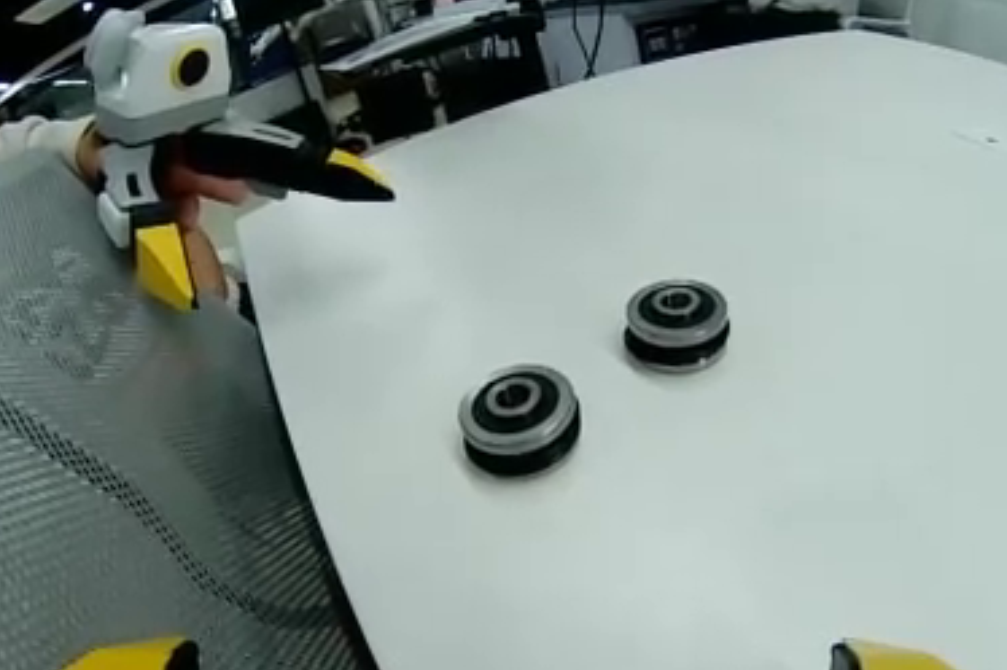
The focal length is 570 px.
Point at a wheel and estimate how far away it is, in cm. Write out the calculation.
Location: (523, 418)
Opposite edges: (461, 441), (578, 401)
Apparent size = sqrt((578 - 461)^2 + (441 - 401)^2) = 124 px
True size ≈ 4.3 cm
Distance = focal length * true size / apparent size = 570 * 4.3 / 124 = 19.8 cm
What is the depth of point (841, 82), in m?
0.508
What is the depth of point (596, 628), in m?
0.148
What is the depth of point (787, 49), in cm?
68.9
